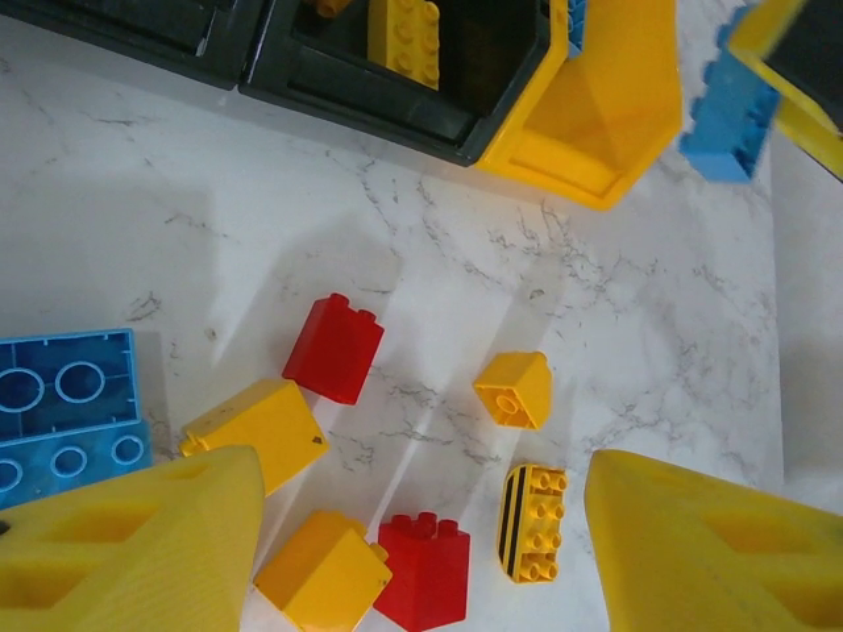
> Splitting the image with a vertical line between the yellow lego seen at <326, 578> and the blue brick seen at <733, 115>, is the blue brick seen at <733, 115> in the right or left part?
Options: left | right
right
> When the yellow brick seen at <402, 25> is spotted after the blue brick seen at <733, 115> during a straight side-to-side glance across the photo, toward which side, right or left, is the glance moving?
Options: left | right
left
